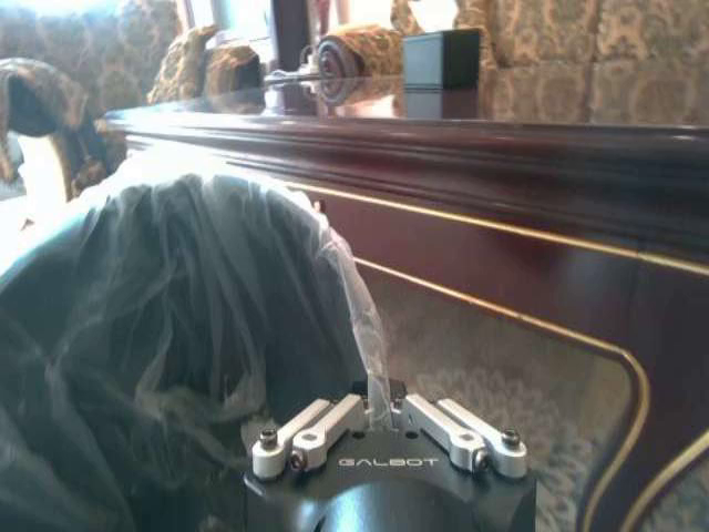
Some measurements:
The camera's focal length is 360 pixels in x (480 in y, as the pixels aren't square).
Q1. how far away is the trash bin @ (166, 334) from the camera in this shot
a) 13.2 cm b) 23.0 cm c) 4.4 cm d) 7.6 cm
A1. b)

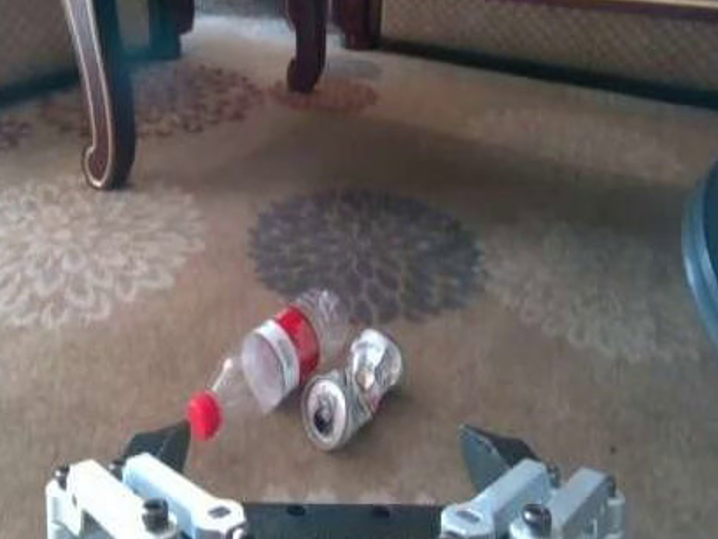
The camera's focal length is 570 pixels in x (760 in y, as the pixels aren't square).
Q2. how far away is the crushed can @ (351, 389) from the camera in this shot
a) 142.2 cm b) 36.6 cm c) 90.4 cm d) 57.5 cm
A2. d)

